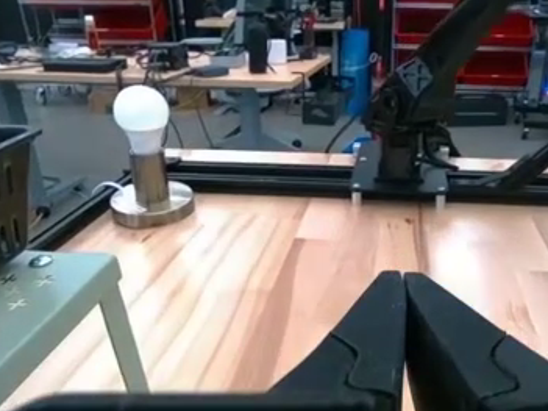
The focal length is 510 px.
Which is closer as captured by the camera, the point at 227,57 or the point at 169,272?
the point at 169,272

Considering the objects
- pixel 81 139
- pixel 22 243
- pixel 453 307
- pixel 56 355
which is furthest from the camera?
pixel 81 139

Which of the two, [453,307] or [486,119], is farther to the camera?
[486,119]

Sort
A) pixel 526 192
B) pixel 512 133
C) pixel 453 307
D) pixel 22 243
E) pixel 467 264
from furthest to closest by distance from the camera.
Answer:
pixel 512 133
pixel 526 192
pixel 467 264
pixel 22 243
pixel 453 307

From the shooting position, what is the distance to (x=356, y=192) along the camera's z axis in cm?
64.4

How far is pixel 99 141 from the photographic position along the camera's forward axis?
3.640 m

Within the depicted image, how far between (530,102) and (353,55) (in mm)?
1291

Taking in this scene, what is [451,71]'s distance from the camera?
0.547 meters

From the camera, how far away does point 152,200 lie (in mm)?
635

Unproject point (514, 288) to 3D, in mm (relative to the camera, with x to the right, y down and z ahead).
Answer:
(225, 78, 444)

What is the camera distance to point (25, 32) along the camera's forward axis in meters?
4.845

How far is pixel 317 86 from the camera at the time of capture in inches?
90.18

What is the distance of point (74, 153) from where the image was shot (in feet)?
11.301

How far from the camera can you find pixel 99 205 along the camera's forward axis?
0.666m

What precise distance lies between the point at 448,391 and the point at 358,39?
11.930ft

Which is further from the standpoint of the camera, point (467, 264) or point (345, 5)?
point (345, 5)

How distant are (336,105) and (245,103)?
0.450 meters

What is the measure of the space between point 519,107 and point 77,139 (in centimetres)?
307.5

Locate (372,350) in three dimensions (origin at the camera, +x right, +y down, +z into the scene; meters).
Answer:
(0.014, 0.020, 0.068)

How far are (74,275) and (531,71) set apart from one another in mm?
3837

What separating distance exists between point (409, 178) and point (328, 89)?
5.576 ft

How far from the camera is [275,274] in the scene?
50.5 centimetres

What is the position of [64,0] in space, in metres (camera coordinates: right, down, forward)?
(-1.695, -1.689, 4.508)
